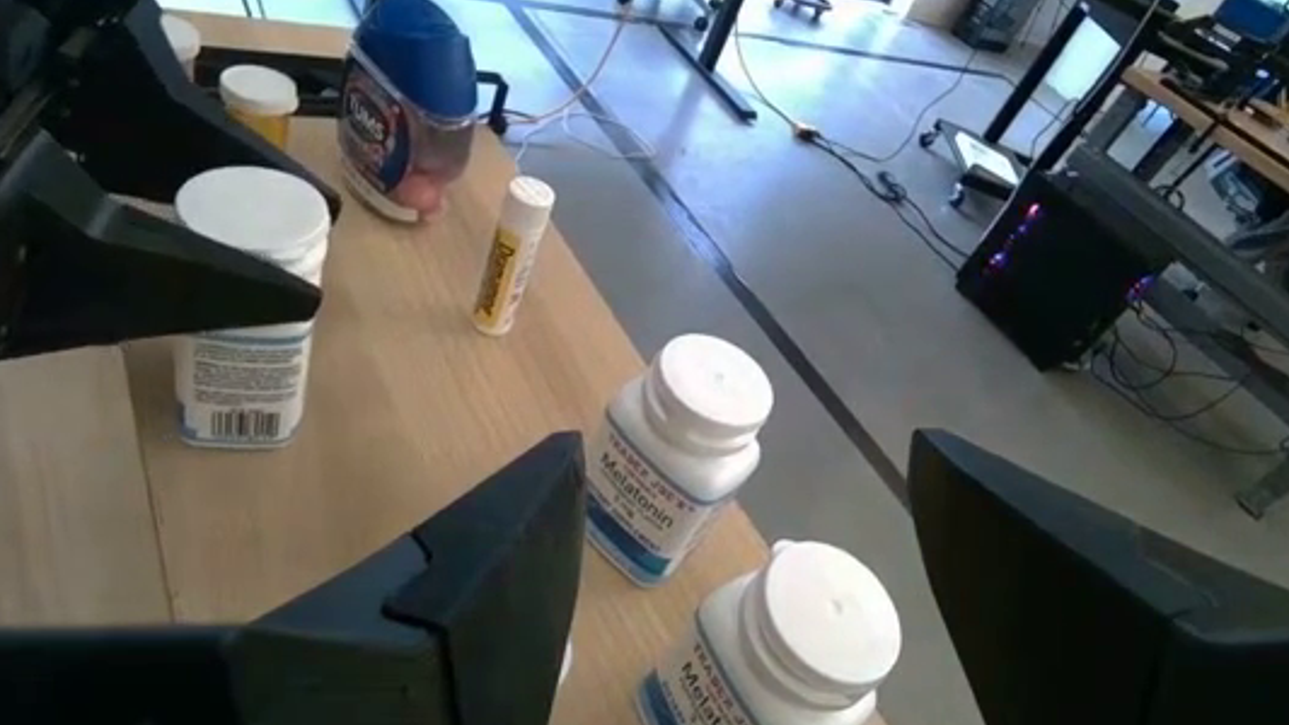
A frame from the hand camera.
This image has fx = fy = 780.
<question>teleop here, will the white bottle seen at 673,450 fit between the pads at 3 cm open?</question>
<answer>no</answer>
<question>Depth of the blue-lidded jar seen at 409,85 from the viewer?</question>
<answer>around 32.4 cm</answer>
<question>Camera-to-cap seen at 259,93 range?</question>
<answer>around 30.0 cm</answer>
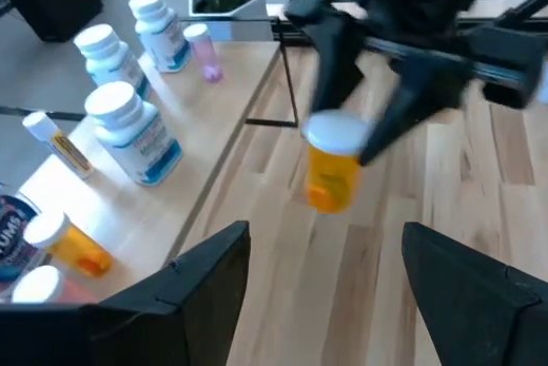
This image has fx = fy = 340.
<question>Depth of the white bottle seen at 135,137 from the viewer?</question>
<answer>around 28.4 cm</answer>
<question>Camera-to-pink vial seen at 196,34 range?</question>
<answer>around 36.8 cm</answer>
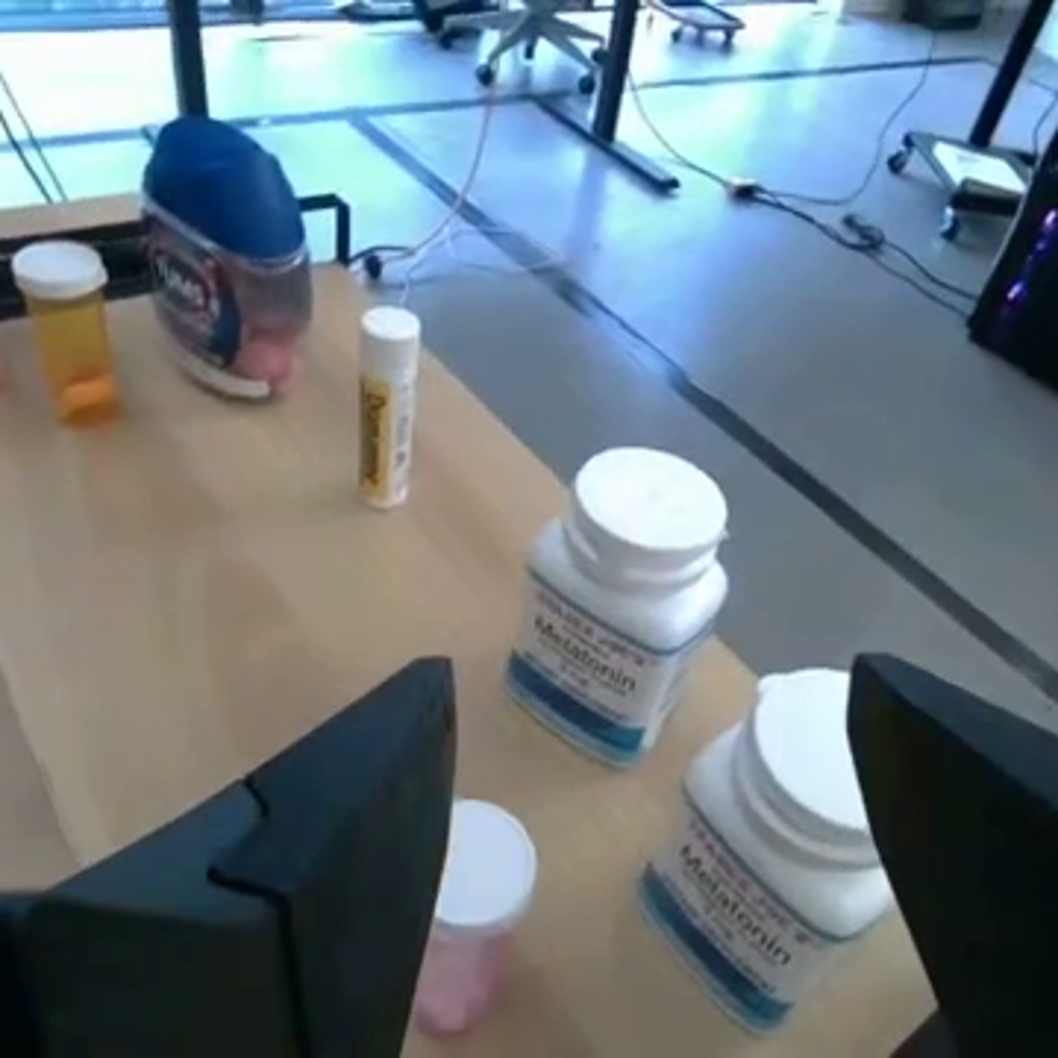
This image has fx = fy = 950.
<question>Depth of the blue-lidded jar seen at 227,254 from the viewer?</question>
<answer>around 32.0 cm</answer>
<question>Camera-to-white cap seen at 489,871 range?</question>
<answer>around 18.3 cm</answer>
